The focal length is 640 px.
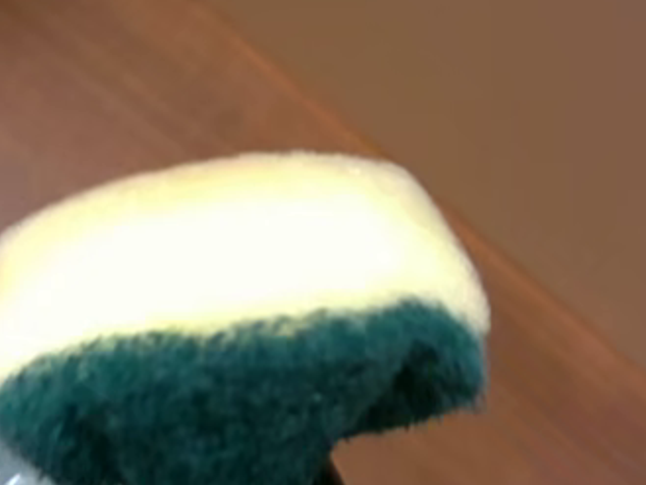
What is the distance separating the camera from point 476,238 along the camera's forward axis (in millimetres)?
532

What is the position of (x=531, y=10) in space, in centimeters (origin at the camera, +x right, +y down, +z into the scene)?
(11.9, -13.4, 37.6)

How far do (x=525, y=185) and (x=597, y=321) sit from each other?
0.143 metres

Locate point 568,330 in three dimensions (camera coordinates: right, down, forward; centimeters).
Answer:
(19.3, 6.9, 54.1)

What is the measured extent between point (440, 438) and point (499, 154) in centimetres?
19.9

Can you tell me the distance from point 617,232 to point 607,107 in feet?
0.332

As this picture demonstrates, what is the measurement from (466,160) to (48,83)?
11.89 inches

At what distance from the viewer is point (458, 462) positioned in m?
0.447

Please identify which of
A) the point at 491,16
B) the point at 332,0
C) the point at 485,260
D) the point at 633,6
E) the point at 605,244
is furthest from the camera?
the point at 485,260

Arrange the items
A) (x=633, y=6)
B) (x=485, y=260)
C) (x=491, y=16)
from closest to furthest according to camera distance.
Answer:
1. (x=633, y=6)
2. (x=491, y=16)
3. (x=485, y=260)

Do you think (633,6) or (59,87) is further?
(59,87)

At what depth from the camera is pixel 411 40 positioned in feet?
1.406

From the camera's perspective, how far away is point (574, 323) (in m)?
0.547

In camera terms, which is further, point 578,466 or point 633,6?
point 578,466

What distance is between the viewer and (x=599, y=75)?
1.261 feet

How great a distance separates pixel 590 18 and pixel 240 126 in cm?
23.6

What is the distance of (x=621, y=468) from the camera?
512 mm

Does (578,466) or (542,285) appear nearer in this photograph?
(578,466)

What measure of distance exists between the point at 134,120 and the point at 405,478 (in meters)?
0.297

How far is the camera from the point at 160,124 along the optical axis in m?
0.438

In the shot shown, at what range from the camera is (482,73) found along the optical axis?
42.2 centimetres

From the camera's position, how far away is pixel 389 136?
0.501 m

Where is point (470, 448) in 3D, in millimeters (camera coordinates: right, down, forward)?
(97, 139, 456)
